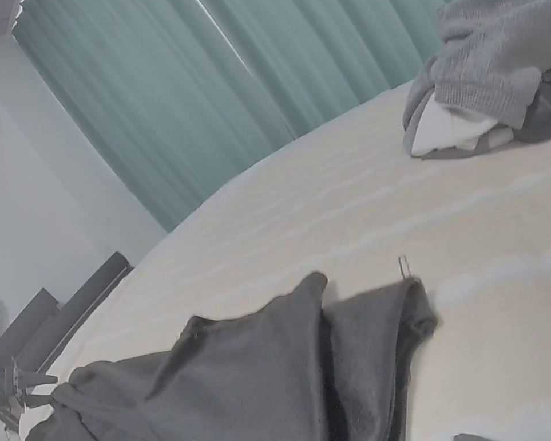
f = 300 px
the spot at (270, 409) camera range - 0.115 metres.
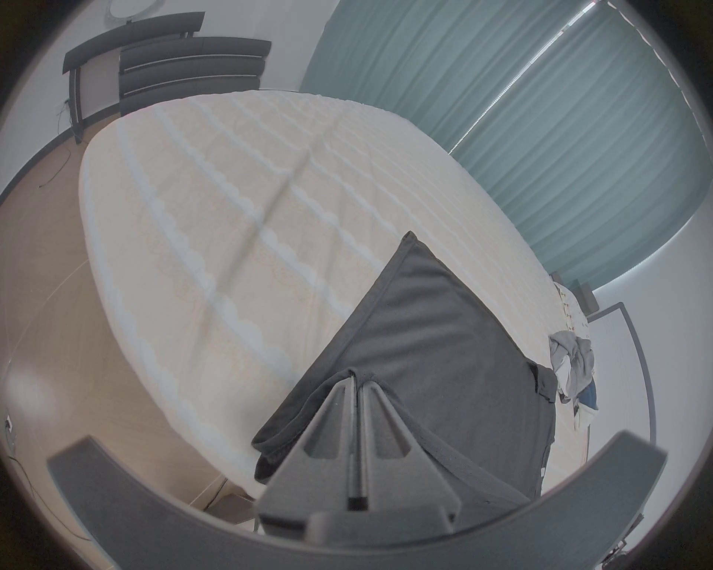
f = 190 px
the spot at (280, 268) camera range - 0.172 metres.
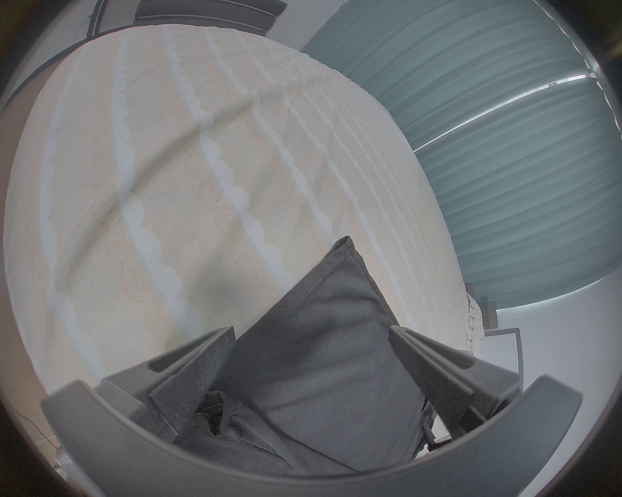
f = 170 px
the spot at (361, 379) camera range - 0.157 metres.
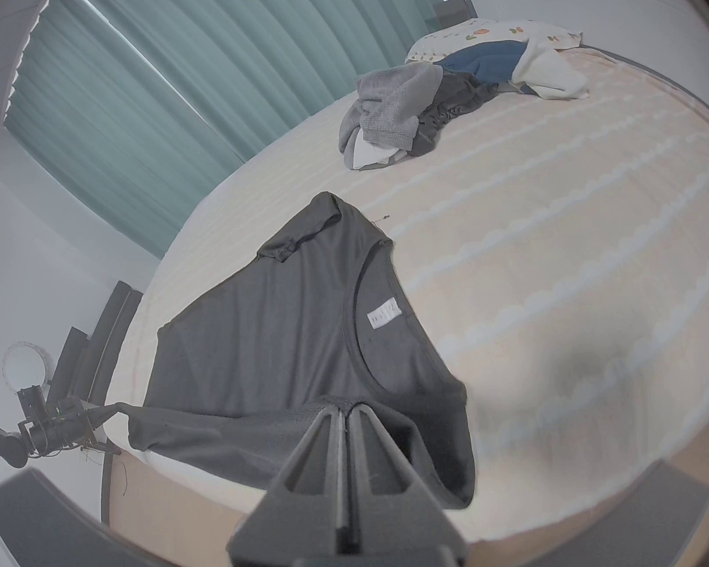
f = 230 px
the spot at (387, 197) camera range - 0.319 metres.
